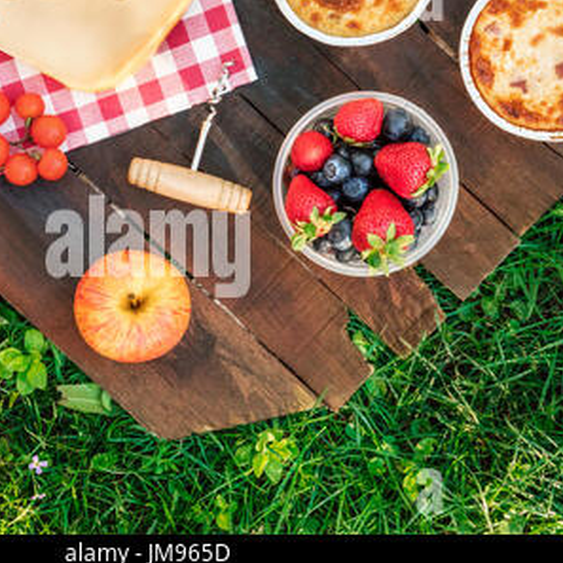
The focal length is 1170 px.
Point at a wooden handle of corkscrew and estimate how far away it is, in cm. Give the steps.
Pixel: (188, 186)
Opposite edges: (131, 169), (251, 201)
Apparent size = √((251 - 131)² + (201 - 169)²) = 124 px
Actual size ≈ 8.0 cm
Depth = focal length × actual size / apparent size = 1170 × 8.0 / 124 = 75.5 cm
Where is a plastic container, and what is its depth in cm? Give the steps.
Pixel: (442, 184)
Opposite edges: (279, 154), (455, 205)
Apparent size = √((455 - 279)² + (205 - 154)²) = 183 px
Actual size ≈ 11.9 cm
Depth = focal length × actual size / apparent size = 1170 × 11.9 / 183 = 76.1 cm
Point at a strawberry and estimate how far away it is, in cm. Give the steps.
Pixel: (383, 230)
Opposite edges: (381, 190), (385, 273)
Apparent size = √((385 - 381)² + (273 - 190)²) = 83 px
Actual size ≈ 5.2 cm
Depth = focal length × actual size / apparent size = 1170 × 5.2 / 83 = 73.3 cm
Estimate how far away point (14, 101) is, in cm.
79.7
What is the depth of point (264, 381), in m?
0.813
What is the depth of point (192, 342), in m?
0.810
